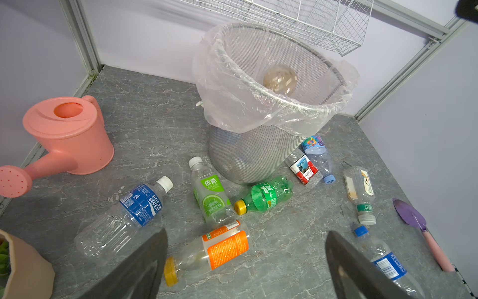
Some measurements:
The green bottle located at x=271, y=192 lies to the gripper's right.
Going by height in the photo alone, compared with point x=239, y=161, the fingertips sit lower.
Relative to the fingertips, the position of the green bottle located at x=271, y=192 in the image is higher.
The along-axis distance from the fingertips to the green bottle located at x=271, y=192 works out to 9.8 in.
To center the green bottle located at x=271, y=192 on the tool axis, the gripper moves 2.8 in to the right and 7.1 in down.
